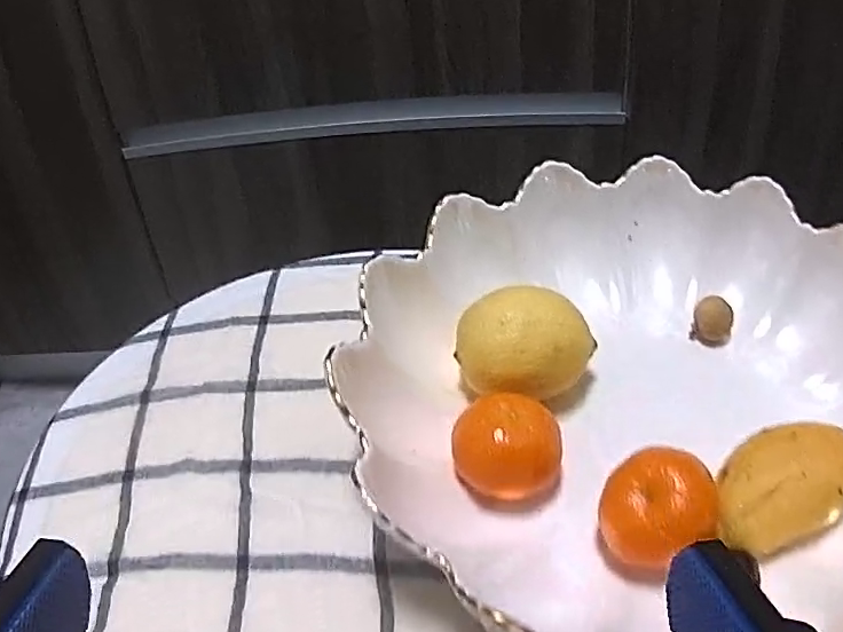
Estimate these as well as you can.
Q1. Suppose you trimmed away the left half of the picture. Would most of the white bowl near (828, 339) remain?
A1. yes

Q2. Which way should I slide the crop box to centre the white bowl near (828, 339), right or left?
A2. right

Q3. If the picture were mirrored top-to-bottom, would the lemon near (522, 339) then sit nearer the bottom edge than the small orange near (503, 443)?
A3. yes

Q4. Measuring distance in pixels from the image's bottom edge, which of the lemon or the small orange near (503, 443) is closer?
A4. the small orange

